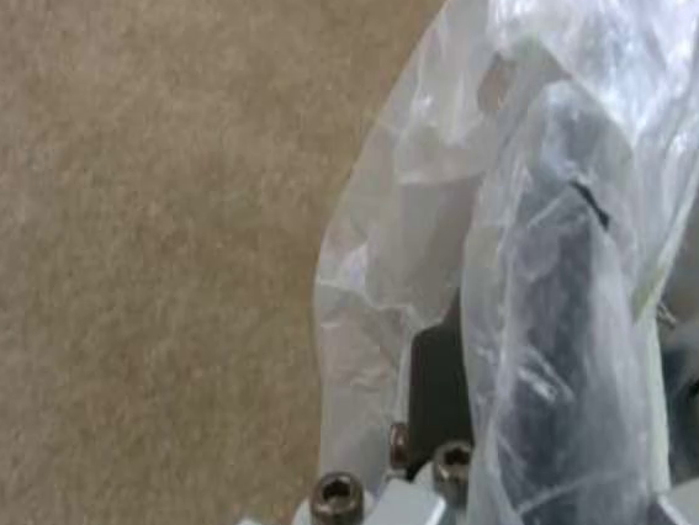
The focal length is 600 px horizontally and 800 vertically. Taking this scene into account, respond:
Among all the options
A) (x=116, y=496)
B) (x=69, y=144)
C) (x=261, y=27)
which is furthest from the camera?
(x=261, y=27)

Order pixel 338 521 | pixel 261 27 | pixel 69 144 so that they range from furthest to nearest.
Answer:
pixel 261 27
pixel 69 144
pixel 338 521

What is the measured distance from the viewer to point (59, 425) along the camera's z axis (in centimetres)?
38.6

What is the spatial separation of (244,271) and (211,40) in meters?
0.160

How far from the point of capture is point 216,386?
1.348 feet

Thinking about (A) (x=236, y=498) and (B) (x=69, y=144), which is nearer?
(A) (x=236, y=498)

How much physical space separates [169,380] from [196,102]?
0.559 ft

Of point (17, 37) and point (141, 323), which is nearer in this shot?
point (141, 323)

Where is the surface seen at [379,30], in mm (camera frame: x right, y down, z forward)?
(29, -156, 555)

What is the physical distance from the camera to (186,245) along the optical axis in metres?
0.445

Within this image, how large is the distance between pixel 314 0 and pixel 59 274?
27.3 cm

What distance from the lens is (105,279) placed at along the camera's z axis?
0.426 m

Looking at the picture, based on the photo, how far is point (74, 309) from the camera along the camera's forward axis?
0.414 meters

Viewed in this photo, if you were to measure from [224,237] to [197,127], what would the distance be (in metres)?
0.074

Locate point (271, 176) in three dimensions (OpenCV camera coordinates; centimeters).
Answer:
(-5.7, -4.8, 47.8)

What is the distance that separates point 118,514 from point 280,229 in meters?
0.181

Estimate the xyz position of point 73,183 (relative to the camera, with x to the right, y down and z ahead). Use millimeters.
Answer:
(-187, -40, 447)

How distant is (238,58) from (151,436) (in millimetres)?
241

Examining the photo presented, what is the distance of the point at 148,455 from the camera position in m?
0.387

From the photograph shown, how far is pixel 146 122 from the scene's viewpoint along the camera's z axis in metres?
0.476

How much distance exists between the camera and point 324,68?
52.6 cm

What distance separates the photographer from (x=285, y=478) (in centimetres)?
39.5
